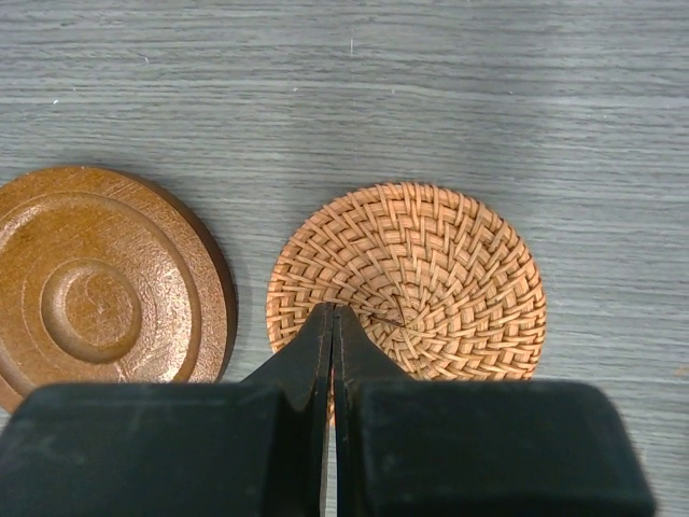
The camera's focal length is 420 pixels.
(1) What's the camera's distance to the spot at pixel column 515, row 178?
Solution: The spot at pixel column 515, row 178 sits about 14.3 centimeters away.
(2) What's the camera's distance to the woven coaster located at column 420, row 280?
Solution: The woven coaster located at column 420, row 280 sits about 14.6 centimeters away.
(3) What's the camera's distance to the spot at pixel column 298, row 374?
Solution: The spot at pixel column 298, row 374 sits about 8.5 centimeters away.
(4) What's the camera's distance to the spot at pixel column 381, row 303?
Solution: The spot at pixel column 381, row 303 sits about 14.9 centimeters away.
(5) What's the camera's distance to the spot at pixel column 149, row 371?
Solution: The spot at pixel column 149, row 371 sits about 16.0 centimeters away.
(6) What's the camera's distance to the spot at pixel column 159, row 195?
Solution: The spot at pixel column 159, row 195 sits about 14.6 centimeters away.
